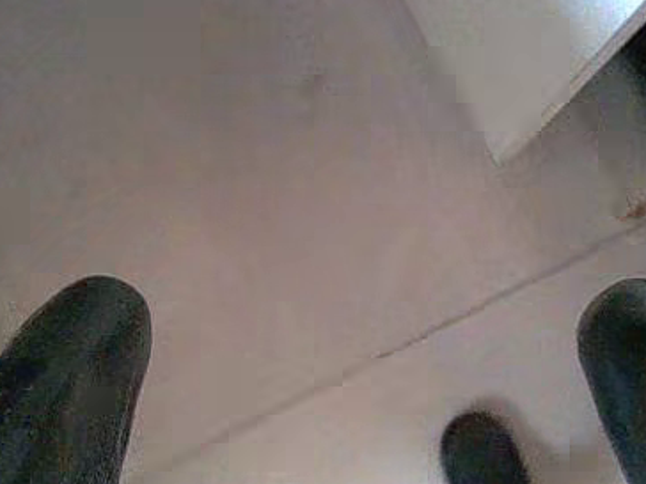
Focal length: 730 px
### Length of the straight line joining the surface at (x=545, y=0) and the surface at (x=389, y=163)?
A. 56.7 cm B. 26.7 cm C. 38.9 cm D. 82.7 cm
B

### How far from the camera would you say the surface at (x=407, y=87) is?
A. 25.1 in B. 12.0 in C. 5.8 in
A

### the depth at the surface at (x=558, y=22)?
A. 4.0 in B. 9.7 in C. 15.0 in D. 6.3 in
C

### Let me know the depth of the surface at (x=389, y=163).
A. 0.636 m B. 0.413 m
A

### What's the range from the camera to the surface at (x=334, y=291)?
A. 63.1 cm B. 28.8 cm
A

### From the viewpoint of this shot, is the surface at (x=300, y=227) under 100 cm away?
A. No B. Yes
B

